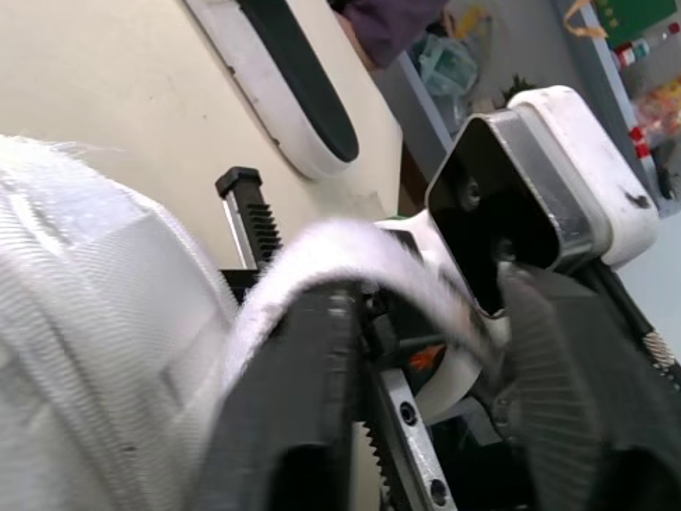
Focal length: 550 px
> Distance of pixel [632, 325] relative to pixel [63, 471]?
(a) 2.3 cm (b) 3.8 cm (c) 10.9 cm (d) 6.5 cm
c
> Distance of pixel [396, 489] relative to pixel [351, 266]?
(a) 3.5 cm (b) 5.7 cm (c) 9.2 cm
b
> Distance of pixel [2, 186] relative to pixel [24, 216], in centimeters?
0.6 cm
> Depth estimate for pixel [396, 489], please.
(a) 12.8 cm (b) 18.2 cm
a
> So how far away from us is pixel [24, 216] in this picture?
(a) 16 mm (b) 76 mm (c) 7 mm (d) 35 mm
b
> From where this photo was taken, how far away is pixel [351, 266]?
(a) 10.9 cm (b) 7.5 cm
a
